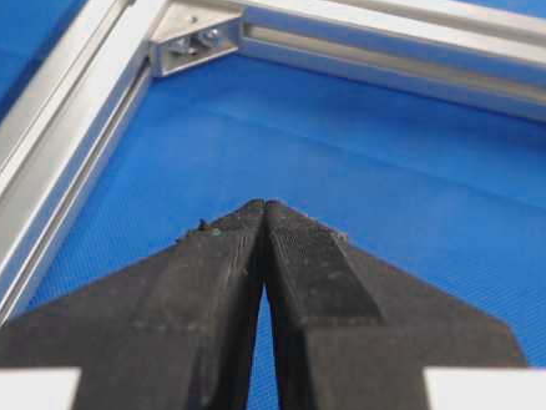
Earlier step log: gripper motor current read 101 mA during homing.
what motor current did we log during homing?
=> 101 mA
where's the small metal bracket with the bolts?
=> It's in the inside corner where the two metal rails meet.
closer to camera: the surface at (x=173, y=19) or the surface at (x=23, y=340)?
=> The surface at (x=23, y=340) is closer to the camera.
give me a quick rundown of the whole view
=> A dark two-fingered gripper comes in from the bottom, with its tips together over a blue surface. Silvery metal rails run along the left and top and join at a bracket in the upper left. Bits of something are just visible behind the fingers, but they're mostly hidden.
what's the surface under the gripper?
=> blue textured fabric or mat
